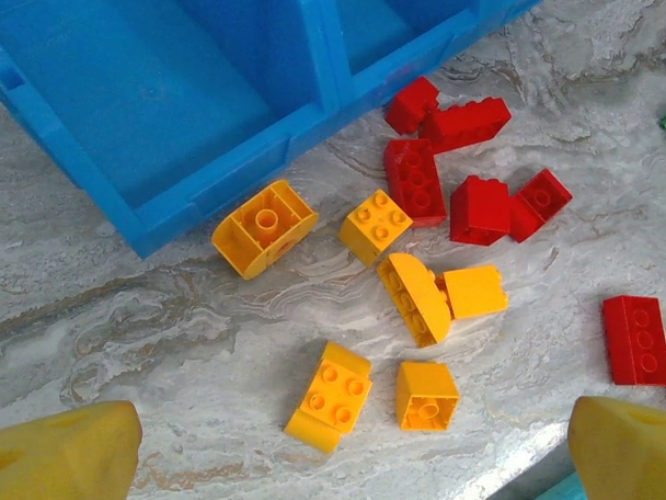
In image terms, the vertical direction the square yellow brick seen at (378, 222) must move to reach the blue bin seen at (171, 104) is up.
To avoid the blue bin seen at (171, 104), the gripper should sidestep right.
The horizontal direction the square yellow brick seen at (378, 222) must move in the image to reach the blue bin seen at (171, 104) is left.
